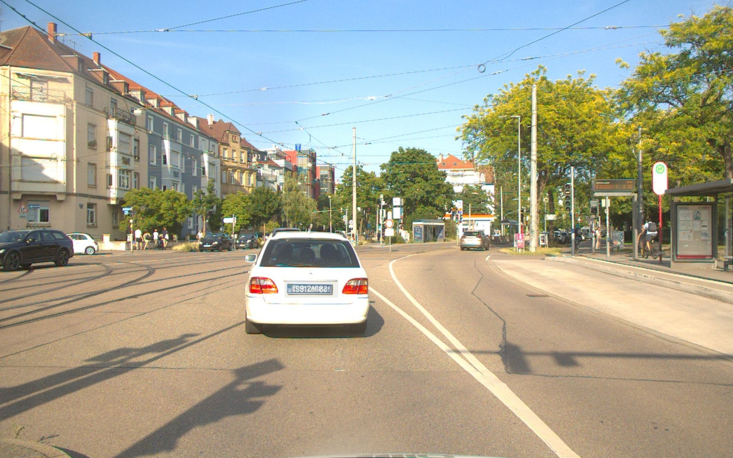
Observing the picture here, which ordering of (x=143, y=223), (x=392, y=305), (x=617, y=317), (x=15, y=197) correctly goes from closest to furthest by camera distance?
(x=617, y=317), (x=392, y=305), (x=15, y=197), (x=143, y=223)

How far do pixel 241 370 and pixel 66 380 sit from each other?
1778 millimetres

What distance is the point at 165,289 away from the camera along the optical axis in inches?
623

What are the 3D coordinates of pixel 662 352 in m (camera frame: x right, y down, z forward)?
(3.75, 1.56, 7.97)

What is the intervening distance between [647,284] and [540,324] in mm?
7520

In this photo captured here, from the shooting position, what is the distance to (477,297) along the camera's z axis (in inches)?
580

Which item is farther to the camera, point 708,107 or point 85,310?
point 708,107

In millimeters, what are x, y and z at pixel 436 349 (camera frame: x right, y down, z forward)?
(855, 1570, 8190)

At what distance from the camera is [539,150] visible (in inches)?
1778

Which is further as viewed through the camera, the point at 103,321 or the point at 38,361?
the point at 103,321

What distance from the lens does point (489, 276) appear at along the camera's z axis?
20729 mm

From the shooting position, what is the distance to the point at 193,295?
569 inches

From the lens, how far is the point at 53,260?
2527 cm

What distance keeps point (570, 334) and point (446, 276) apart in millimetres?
11423

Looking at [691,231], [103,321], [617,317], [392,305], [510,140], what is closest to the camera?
[103,321]

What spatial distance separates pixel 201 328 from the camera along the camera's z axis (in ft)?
31.7

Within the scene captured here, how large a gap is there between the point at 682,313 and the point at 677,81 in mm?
19491

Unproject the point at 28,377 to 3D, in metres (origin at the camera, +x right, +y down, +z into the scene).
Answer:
(-3.50, 1.48, 6.27)

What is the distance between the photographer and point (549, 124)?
44419mm

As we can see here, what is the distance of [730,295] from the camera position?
12.5 metres

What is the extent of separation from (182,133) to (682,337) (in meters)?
74.7

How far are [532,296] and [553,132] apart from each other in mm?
32342

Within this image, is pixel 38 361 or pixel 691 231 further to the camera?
pixel 691 231
